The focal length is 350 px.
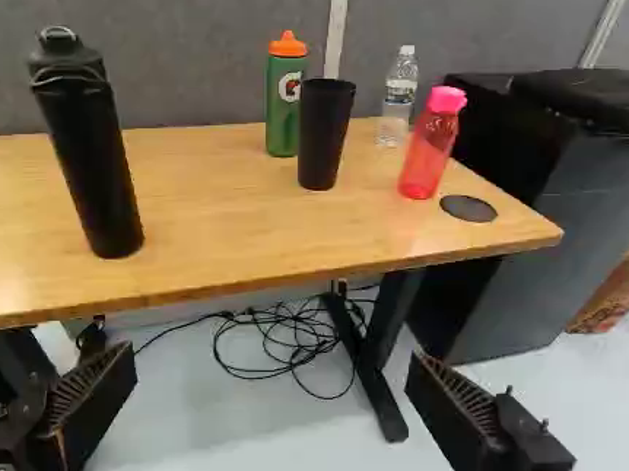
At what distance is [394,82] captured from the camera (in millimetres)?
806

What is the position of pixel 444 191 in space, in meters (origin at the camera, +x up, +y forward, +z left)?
(0.077, 0.704, -0.238)

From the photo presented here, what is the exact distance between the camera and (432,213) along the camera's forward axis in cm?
63.3

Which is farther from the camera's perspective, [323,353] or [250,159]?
[323,353]

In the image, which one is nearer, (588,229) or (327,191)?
(327,191)

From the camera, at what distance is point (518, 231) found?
61.0 cm

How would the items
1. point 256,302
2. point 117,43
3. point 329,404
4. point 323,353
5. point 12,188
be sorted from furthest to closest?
point 256,302, point 323,353, point 329,404, point 117,43, point 12,188

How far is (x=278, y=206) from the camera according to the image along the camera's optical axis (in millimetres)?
601

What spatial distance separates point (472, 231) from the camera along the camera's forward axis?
59.6cm

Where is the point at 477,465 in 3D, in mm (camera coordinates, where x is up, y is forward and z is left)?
(-81, 121, -57)

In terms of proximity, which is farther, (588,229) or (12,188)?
(588,229)

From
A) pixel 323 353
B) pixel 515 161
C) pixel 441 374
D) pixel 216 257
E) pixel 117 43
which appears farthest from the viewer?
pixel 323 353

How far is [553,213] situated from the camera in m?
0.90

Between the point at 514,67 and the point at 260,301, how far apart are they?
1.10 metres

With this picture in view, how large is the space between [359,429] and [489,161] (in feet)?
2.62

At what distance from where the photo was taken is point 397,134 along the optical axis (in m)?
0.86

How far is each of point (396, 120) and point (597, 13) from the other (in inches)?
31.78

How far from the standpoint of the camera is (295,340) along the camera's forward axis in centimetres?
120.7

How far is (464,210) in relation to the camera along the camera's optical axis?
0.65m

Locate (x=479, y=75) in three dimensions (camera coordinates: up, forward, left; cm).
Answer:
(44.0, 109.7, -45.1)

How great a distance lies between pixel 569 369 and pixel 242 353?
114.3cm

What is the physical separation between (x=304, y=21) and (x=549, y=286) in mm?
982

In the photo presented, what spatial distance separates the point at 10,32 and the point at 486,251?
3.283 ft
